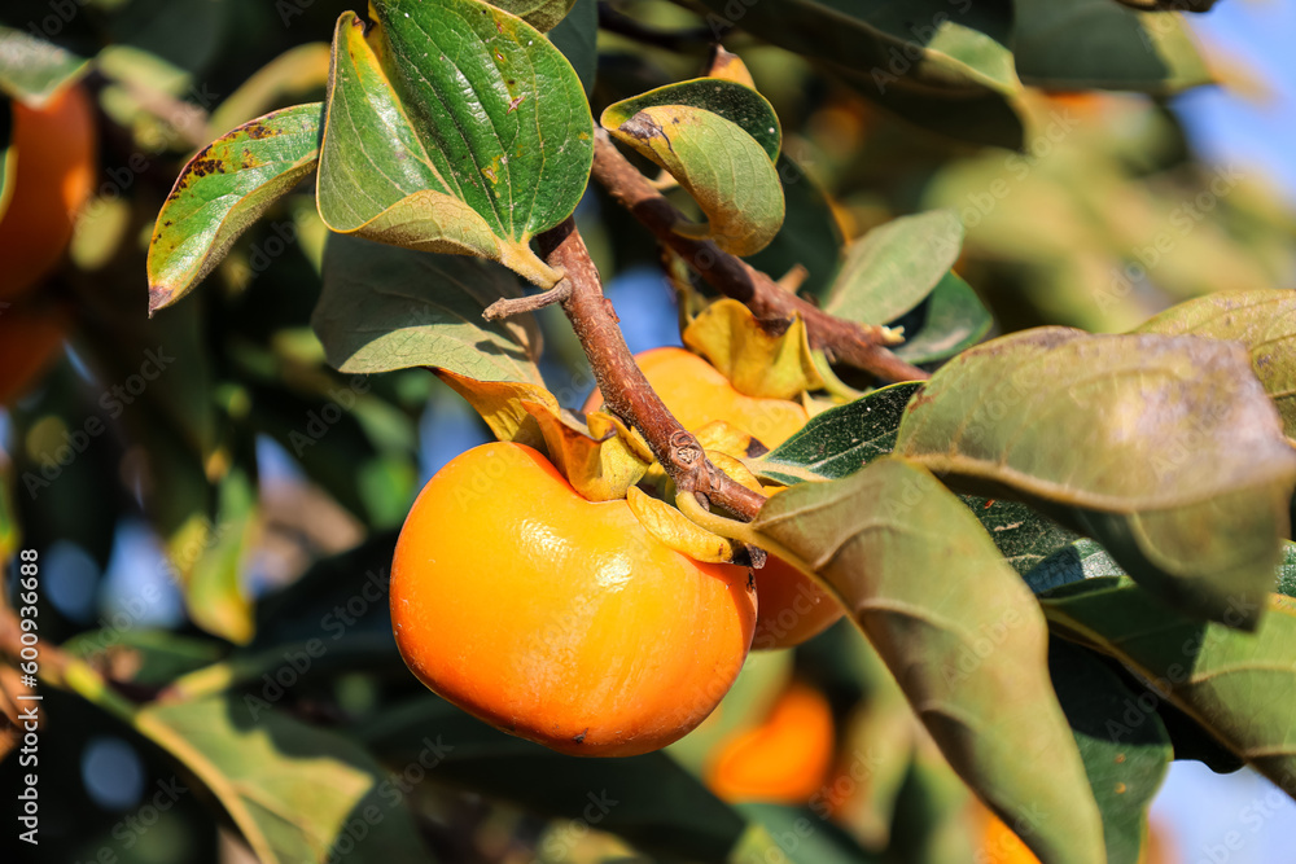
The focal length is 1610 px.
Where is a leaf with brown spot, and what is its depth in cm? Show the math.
Position in the image: (228, 196)
Edges: (150, 310), (314, 102)
Size in the image = √((314 - 150)² + (310 - 102)²) = 265 px
Actual size ≈ 5.2 cm
Distance = focal length × actual size / size in the image = 1610 × 5.2 / 265 = 31.6 cm
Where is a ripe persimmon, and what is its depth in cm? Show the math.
Position in the image: (560, 609)
Edges: (402, 531), (726, 689)
Size in the image = √((726 - 402)² + (689 - 531)²) = 360 px
Actual size ≈ 6.8 cm
Distance = focal length × actual size / size in the image = 1610 × 6.8 / 360 = 30.4 cm
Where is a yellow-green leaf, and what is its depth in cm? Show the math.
Position in the image: (420, 312)
Edges: (324, 289), (539, 343)
Size in the image = √((539 - 324)² + (343 - 289)²) = 222 px
Actual size ≈ 4.8 cm
Distance = focal length × actual size / size in the image = 1610 × 4.8 / 222 = 34.8 cm
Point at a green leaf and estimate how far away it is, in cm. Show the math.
Position in the image: (878, 439)
Edges: (802, 429), (1067, 543)
Size in the image = √((1067 - 802)² + (543 - 429)²) = 288 px
Actual size ≈ 6.0 cm
Distance = focal length × actual size / size in the image = 1610 × 6.0 / 288 = 33.5 cm
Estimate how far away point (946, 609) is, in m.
0.265
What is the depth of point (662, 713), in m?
0.310
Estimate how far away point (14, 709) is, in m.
0.484
